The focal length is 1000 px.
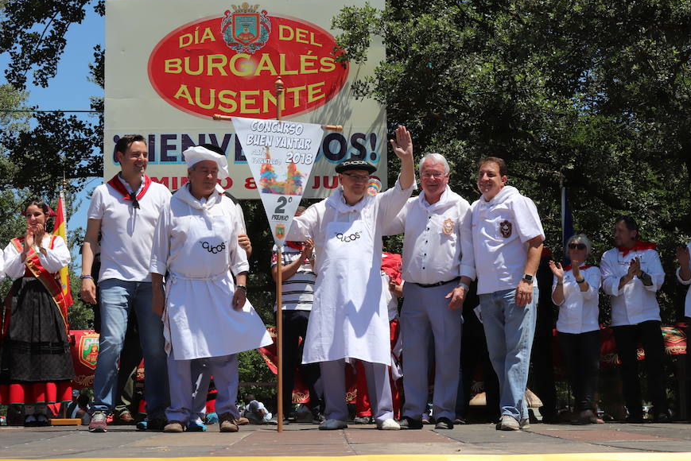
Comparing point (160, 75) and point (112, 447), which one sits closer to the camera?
point (112, 447)

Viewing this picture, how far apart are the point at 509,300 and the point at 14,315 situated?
4.22 meters

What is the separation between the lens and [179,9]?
11804 millimetres

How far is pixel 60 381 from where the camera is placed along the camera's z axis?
8551mm

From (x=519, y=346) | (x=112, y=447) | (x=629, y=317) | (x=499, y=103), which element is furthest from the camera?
(x=499, y=103)

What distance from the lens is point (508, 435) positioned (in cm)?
607

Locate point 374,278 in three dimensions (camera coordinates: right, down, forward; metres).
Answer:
(0.20, 0.33, 6.88)

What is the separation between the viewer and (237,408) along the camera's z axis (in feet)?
22.5

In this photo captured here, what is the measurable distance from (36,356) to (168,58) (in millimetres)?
4495

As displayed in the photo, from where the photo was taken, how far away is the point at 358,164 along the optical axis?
6918 millimetres

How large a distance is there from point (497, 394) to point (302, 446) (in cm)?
375

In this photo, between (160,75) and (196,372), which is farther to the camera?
(160,75)

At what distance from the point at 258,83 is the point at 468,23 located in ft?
12.1

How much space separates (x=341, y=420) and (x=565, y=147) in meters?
5.95

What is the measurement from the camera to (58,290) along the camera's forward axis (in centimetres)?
857

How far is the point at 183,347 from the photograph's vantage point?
21.7 feet

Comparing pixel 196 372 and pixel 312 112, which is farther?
pixel 312 112

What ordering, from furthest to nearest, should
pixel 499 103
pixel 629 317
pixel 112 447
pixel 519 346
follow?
pixel 499 103, pixel 629 317, pixel 519 346, pixel 112 447

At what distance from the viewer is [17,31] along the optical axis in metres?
21.6

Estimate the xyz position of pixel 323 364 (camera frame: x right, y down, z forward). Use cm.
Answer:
(-15, 92, 687)

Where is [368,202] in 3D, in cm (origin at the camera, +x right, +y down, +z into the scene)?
(16, -20, 700)

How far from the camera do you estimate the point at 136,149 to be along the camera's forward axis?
7139 millimetres

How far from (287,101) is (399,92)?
4.25ft
